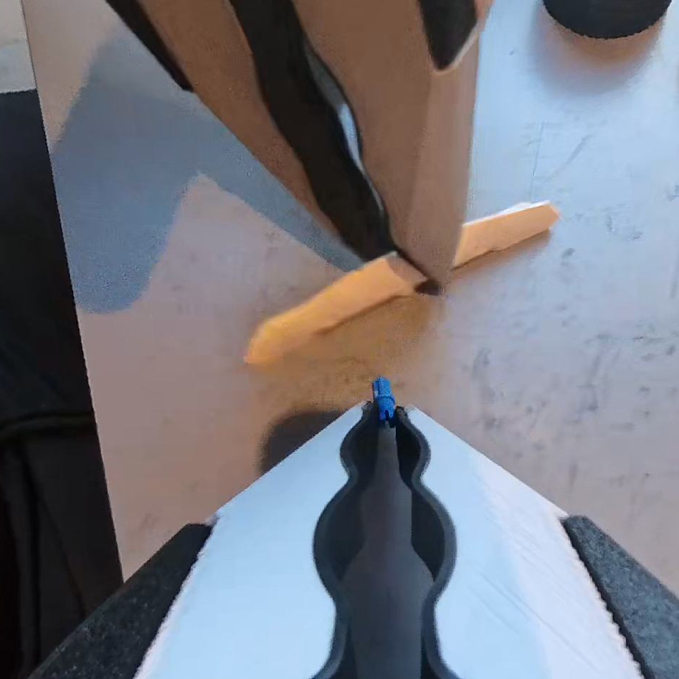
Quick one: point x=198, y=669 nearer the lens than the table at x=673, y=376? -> Yes.
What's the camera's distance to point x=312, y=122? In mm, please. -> 145 mm or so.
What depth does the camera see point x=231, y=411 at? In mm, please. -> Its depth is about 165 mm.
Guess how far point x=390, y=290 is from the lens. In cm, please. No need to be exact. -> Its depth is about 17 cm.
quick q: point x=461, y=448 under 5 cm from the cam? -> No.
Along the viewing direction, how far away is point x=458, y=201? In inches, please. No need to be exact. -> The depth is 6 in.
